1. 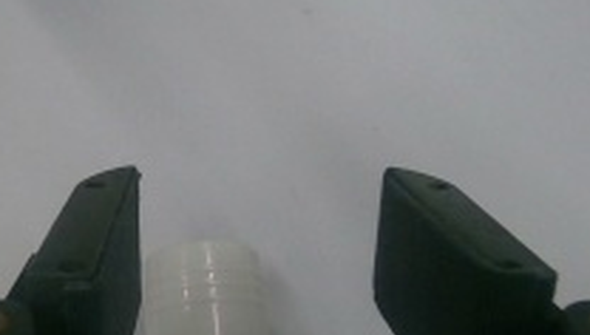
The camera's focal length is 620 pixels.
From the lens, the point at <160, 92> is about 17.1cm away.
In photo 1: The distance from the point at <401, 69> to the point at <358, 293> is 6.9cm.
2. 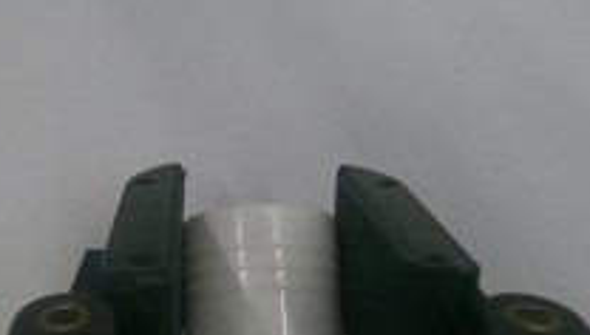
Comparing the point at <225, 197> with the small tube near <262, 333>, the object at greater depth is the point at <225, 197>.
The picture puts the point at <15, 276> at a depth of 11.2cm.
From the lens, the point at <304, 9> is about 14.5cm away.
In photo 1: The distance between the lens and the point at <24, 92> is 16.5cm.
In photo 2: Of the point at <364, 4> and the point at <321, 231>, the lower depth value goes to the point at <321, 231>.
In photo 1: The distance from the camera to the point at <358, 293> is 15.0cm.
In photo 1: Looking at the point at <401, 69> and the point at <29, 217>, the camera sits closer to the point at <29, 217>.
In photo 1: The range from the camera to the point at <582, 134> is 18.0cm.
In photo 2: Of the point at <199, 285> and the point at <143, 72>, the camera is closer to the point at <199, 285>.
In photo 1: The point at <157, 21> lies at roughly 18.3cm from the camera.
